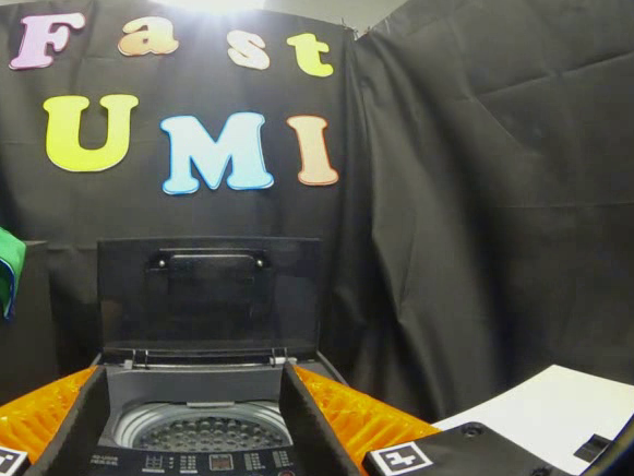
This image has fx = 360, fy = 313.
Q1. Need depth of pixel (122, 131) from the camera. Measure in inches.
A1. That's 38.9 inches.

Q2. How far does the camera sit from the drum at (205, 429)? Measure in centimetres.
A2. Approximately 48.7 centimetres.

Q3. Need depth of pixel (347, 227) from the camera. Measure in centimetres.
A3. Pixel (347, 227) sits about 131.9 centimetres away.

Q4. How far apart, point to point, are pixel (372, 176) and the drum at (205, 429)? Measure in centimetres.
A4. 105.9 centimetres or so.

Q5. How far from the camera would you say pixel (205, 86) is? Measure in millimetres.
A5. Its depth is about 1105 millimetres.

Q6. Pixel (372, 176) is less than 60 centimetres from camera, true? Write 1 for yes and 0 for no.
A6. 0

